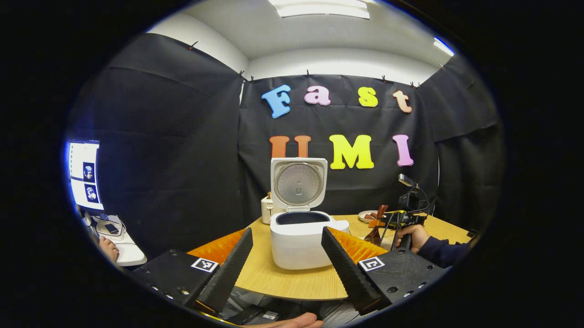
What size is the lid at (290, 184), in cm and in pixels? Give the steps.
True size ≈ 21.7 cm
Edge pixels: (271, 184), (325, 184)
Size in pixels = 325 − 271 = 54 px
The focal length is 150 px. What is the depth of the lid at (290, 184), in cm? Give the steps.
Distance = focal length × true size / size in pixels = 150 × 21.7 / 54 = 60.3 cm
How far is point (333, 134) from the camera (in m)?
0.997
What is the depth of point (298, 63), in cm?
117.3
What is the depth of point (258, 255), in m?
0.391
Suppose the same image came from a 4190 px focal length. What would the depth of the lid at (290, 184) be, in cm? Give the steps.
Distance = focal length × true size / size in pixels = 4190 × 21.7 / 54 = 1683.8 cm
